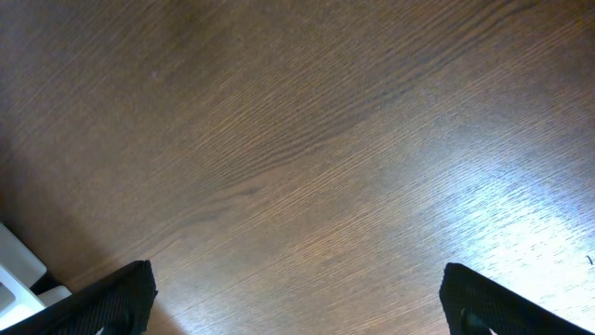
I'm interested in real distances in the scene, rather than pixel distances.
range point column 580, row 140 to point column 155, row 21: 37 cm
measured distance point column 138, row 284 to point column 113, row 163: 26 cm
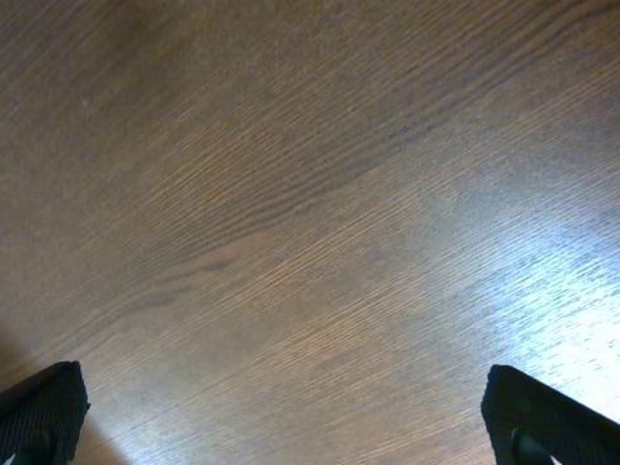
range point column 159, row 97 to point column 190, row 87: 2 cm
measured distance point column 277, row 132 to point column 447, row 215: 12 cm
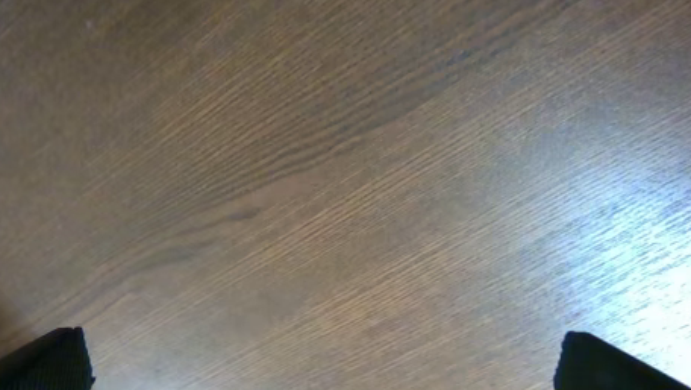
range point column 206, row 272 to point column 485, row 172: 18 cm
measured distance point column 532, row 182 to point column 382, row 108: 9 cm
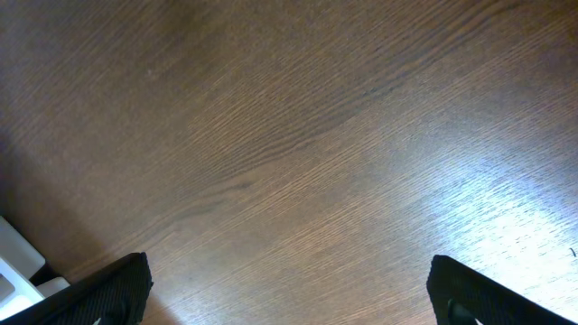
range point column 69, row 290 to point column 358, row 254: 27 cm
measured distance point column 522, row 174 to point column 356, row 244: 16 cm
